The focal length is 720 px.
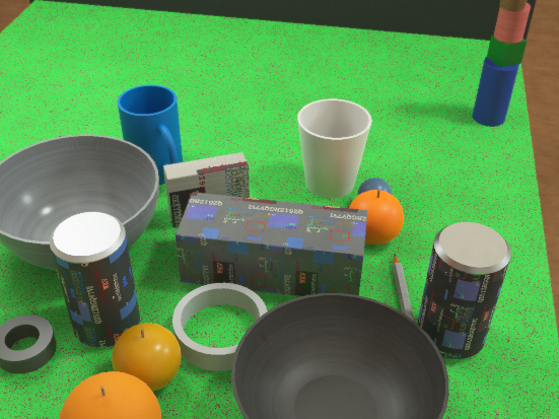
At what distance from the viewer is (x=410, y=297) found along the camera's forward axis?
74.3 centimetres

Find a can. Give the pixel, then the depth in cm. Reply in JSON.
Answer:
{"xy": [463, 287], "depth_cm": 61.7}

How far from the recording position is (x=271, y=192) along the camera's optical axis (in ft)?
2.87

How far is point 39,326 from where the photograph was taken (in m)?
0.68

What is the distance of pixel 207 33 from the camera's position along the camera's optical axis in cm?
119.6

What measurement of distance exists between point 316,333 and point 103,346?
0.664ft

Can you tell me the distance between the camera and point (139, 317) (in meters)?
0.71

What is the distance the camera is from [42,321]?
688mm

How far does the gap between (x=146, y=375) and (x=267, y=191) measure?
32.4cm

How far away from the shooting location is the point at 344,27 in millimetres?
1217

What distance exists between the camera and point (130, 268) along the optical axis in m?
0.66

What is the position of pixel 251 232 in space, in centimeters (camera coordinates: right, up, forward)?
(-2.8, -2.3, 71.7)

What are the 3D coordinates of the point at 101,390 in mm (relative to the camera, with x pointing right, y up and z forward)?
(-137, -139, 551)

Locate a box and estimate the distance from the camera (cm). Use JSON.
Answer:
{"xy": [205, 181], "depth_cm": 79.3}

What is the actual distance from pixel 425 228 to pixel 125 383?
405mm

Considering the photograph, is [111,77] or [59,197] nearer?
[59,197]

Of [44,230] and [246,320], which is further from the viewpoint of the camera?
[44,230]

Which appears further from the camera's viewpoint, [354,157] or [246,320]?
[354,157]

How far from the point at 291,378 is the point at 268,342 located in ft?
0.13
